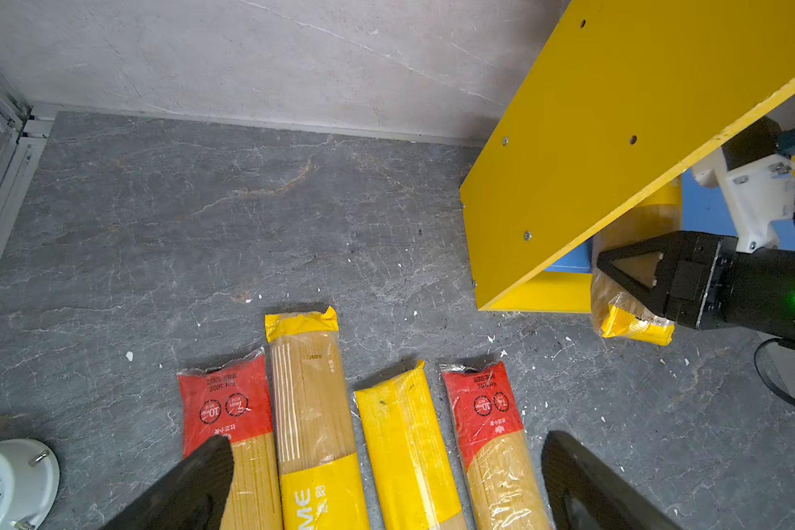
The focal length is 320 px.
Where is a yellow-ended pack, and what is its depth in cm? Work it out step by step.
Location: (413, 476)
Opposite edges: (376, 486), (450, 467)
Span in pixels = √((450 - 376)² + (486 - 467)²) = 76 px
Real span ≈ 8.2 cm
Distance from the camera = focal length · real span / span in pixels = 320 · 8.2 / 76 = 34.5 cm
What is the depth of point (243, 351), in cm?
37.8
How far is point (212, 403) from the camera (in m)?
0.323
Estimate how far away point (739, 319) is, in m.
0.239
